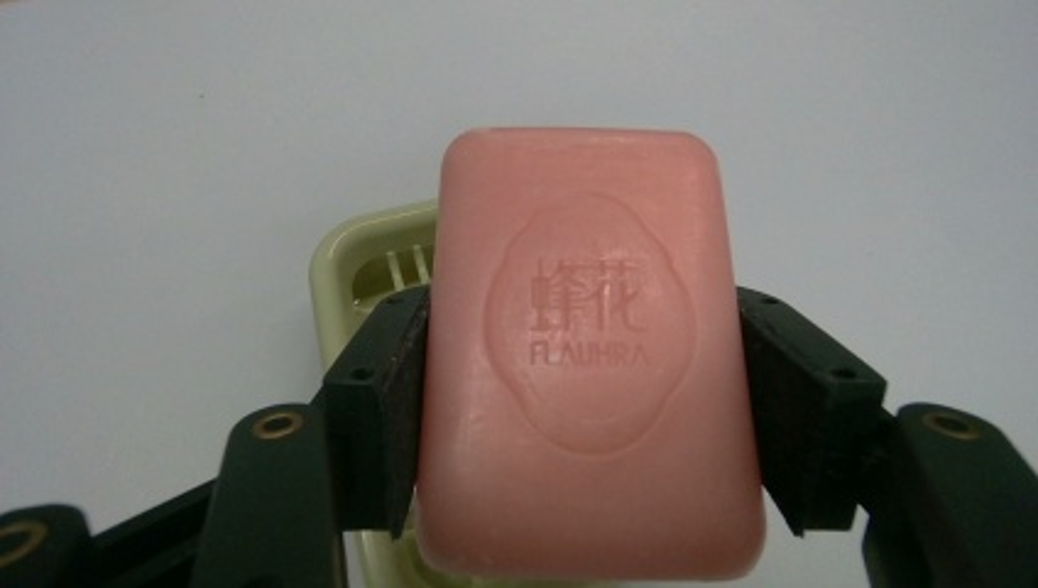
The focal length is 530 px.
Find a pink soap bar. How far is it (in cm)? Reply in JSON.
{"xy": [588, 478], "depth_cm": 7.5}
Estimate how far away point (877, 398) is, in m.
0.07
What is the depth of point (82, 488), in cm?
15.6
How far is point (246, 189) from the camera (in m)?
0.21
